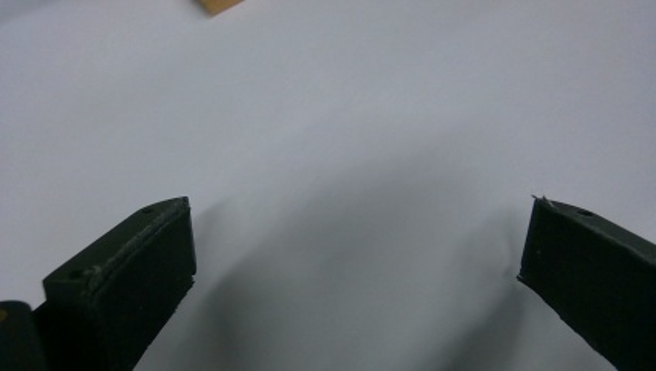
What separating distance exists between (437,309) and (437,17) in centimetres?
13.6

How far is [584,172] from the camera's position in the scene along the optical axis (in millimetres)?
125

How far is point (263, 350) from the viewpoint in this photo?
107 mm

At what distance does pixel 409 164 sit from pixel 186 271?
87mm

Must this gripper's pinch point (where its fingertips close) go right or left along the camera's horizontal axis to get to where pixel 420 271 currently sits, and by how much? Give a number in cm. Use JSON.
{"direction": "right", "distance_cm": 2.2}

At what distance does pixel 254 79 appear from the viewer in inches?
6.13

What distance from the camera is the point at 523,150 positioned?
0.131 metres

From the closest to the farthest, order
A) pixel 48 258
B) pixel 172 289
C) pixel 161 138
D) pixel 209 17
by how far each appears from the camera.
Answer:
1. pixel 172 289
2. pixel 48 258
3. pixel 161 138
4. pixel 209 17

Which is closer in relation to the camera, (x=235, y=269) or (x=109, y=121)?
(x=235, y=269)

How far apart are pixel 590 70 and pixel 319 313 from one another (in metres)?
0.154

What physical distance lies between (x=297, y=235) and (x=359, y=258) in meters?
0.024

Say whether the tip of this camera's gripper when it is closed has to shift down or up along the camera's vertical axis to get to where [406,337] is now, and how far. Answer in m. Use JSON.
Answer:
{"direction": "down", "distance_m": 0.041}

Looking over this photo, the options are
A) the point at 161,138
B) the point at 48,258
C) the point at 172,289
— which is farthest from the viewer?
the point at 161,138

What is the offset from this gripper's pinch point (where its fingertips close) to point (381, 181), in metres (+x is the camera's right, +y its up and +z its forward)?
(0.011, 0.009, 0.016)

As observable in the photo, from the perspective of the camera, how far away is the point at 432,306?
0.109 metres

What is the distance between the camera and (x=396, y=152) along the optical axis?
134 mm

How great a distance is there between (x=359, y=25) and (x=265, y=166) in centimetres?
8.8

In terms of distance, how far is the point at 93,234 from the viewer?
0.112 metres

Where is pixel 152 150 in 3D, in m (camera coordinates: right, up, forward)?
(-0.075, 0.015, 0.142)

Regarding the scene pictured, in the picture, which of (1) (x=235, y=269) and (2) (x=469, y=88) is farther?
(2) (x=469, y=88)

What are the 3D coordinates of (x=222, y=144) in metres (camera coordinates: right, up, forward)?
(-0.045, 0.017, 0.141)

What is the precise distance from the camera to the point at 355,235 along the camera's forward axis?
0.396 feet

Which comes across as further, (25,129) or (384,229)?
(25,129)

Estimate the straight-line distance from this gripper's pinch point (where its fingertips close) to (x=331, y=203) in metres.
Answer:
0.016

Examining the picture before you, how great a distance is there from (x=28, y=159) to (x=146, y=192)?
0.069 m

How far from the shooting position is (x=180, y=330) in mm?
96

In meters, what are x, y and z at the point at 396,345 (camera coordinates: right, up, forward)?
(0.021, -0.050, 0.105)
